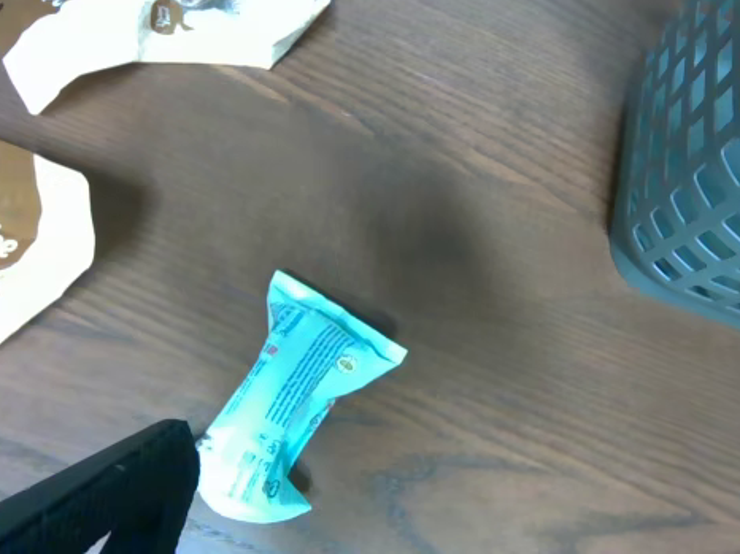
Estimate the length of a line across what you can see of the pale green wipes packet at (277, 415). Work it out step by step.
Real size ~ 11.3 cm
Endpoints: (218, 512), (343, 309)
Size in pixels = sqrt((343 - 218)**2 + (512 - 309)**2) = 238 px
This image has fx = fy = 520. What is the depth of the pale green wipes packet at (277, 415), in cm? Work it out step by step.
Distance = focal length * real size / size in pixels = 520 * 11.3 / 238 = 24.7 cm
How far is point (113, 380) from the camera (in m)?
0.266
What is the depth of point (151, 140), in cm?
31.7
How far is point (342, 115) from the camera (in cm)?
36.0
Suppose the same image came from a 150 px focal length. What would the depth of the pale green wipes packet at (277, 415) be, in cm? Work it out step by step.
Distance = focal length * real size / size in pixels = 150 * 11.3 / 238 = 7.1 cm
